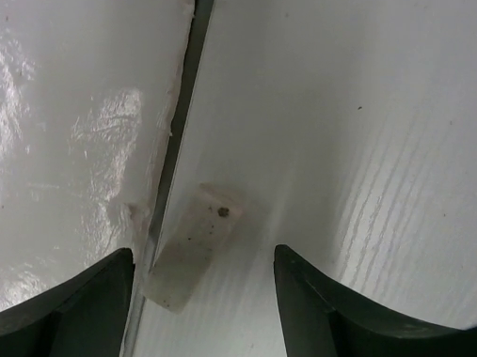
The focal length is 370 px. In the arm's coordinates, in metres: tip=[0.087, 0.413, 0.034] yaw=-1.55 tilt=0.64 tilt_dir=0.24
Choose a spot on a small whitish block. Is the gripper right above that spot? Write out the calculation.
Small whitish block: at (196, 246)
Going straight down, the gripper lands at: (203, 253)
Error right in the picture: about -0.003 m
Error up in the picture: about 0.003 m
Picture right, in the arm's axes = (cos(yaw), sin(yaw)) = (cos(-1.55), sin(-1.55)) = (0.021, -1.000)
Picture up, in the arm's axes = (-sin(yaw), cos(yaw)) = (1.000, 0.021)
Move = error right * picture right + error up * picture up = -0.003 * (0.021, -1.000) + 0.003 * (1.000, 0.021) = (0.003, 0.003) m
New position = tip + move = (0.087, 0.413) + (0.003, 0.003) = (0.090, 0.416) m
Length of the move = sqrt(0.003^2 + 0.003^2) = 0.004 m
Lined up (within 0.02 m)? 0.004 < 0.02, so yes
